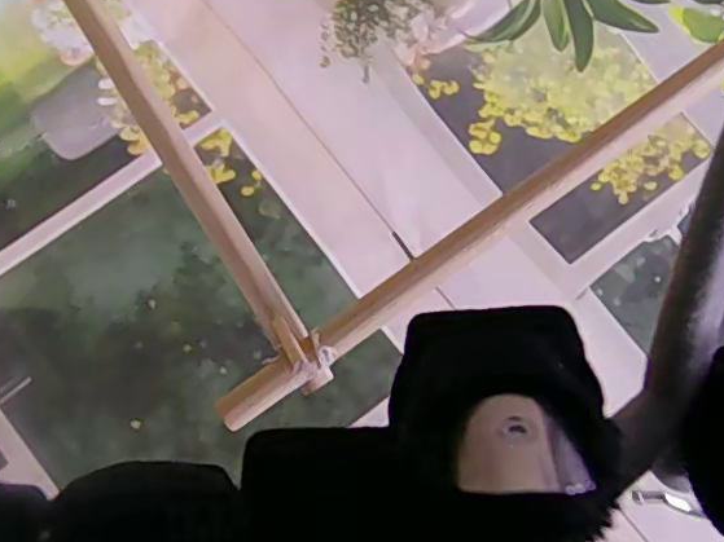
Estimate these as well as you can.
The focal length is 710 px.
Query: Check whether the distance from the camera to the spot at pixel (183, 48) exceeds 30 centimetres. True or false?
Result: True
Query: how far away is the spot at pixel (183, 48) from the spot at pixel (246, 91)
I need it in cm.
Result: 5.1
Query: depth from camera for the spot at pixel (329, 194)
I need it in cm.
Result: 46.2
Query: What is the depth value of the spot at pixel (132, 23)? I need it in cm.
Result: 48.0
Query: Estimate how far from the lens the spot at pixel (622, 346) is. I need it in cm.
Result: 47.1
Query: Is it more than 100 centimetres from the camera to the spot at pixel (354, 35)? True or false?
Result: False
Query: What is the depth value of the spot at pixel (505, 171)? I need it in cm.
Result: 50.1
